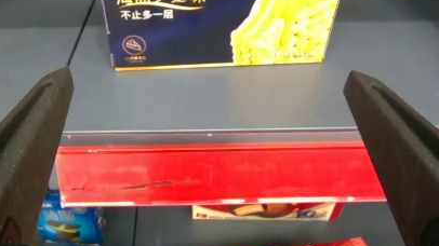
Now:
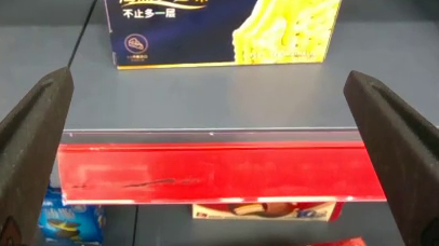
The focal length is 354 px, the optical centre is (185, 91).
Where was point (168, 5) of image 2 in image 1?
[165, 7]
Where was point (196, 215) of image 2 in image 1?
[196, 216]
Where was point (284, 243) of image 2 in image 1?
[285, 243]
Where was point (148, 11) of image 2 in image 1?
[146, 12]
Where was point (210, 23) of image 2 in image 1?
[208, 24]
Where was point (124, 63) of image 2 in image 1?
[122, 64]
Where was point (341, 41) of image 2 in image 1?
[339, 41]
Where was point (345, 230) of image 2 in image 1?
[345, 230]
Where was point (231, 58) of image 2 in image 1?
[230, 59]
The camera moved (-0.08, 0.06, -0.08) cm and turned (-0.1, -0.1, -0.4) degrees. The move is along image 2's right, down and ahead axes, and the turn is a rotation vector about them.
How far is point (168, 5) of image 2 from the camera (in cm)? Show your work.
Same point in image 1: (165, 7)
Lens distortion: small
Corrected for the turn = (165, 7) rotated by (0.1, 0.1, 0.4) degrees = (166, 6)
Parallax in x = 166 - 168 = -2 px, too small to triangulate
Depth ≈ 25.2 cm
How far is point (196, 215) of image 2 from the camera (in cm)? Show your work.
Same point in image 1: (196, 216)
Lens distortion: small
Corrected for the turn = (196, 216) rotated by (0.1, 0.1, 0.4) degrees = (196, 215)
Parallax in x = 196 - 196 = 0 px, too small to triangulate
Depth ≈ 63.2 cm
